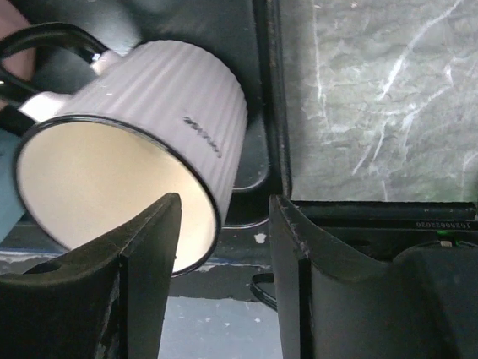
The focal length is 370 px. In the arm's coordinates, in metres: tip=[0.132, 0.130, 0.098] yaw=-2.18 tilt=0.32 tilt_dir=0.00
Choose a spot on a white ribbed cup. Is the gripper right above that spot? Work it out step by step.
White ribbed cup: pixel (101, 154)
Spot straight below the gripper: (224, 200)
Offset right in the image: about -0.053 m
Offset up in the image: about 0.014 m
Image right, in the arm's axes = (cos(yaw), sin(yaw)) = (cos(-2.18), sin(-2.18)) = (-0.572, -0.820)
Image up, in the arm's axes = (-sin(yaw), cos(yaw)) = (0.820, -0.572)
Move = offset right * image right + offset up * image up = -0.053 * (-0.572, -0.820) + 0.014 * (0.820, -0.572) = (0.042, 0.035) m
Goal = tip + move = (0.132, 0.130) + (0.042, 0.035) = (0.174, 0.165) m
Length of the move = sqrt(0.042^2 + 0.035^2) = 0.055 m
Lined up (within 0.02 m)? 0.055 >= 0.02, so no
